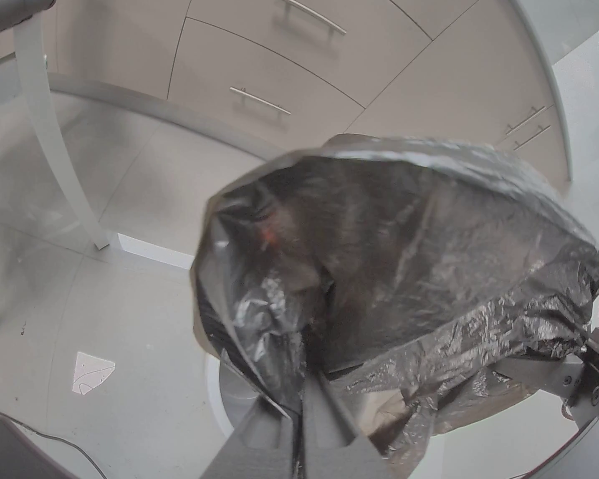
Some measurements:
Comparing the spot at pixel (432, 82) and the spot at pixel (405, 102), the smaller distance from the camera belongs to the spot at pixel (432, 82).
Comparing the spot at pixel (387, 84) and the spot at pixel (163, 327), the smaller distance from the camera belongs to the spot at pixel (163, 327).
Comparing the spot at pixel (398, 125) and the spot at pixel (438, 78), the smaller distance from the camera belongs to the spot at pixel (438, 78).
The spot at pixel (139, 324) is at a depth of thirty-three centimetres.
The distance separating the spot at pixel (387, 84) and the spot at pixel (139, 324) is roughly seventy-three centimetres.
